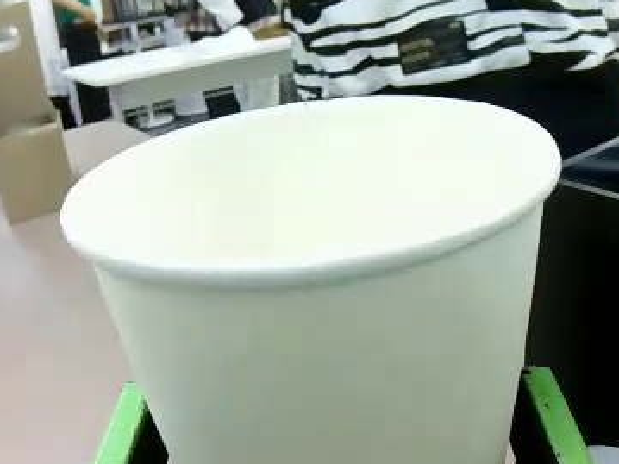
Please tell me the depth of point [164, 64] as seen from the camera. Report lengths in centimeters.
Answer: 176.7 centimeters
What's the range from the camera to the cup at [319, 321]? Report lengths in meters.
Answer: 0.074 meters
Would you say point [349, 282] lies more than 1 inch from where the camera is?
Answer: yep
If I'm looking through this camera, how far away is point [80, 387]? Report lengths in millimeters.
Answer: 325 millimeters
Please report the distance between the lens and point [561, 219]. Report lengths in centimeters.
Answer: 14.4 centimeters
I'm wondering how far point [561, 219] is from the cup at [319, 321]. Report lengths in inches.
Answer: 3.7 inches
